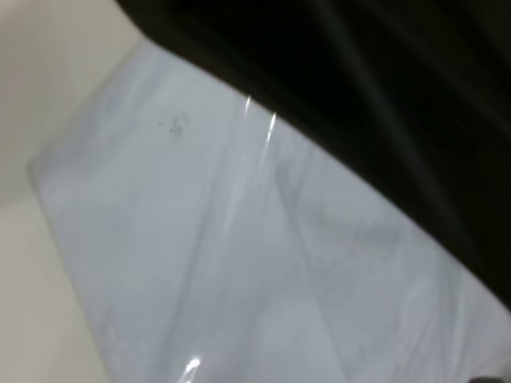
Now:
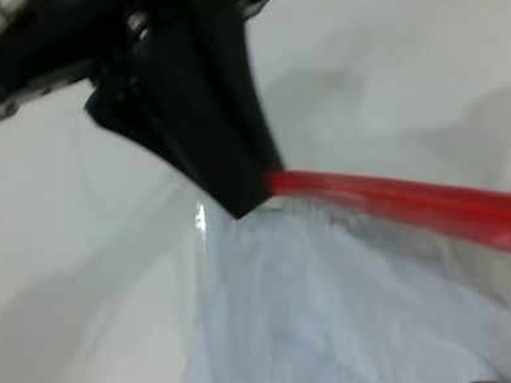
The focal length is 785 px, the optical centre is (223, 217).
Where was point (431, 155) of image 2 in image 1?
out of view
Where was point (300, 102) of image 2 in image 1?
out of view
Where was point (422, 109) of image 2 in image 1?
out of view
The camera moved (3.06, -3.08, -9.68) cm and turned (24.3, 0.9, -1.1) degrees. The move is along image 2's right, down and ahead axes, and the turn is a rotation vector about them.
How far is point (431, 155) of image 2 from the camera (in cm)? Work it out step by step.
In image 1: out of view, so can't triangulate
Depth by eye ≈ 40.9 cm
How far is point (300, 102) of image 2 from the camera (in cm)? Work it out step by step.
In image 1: out of view, so can't triangulate
Depth by eye ≈ 49.5 cm
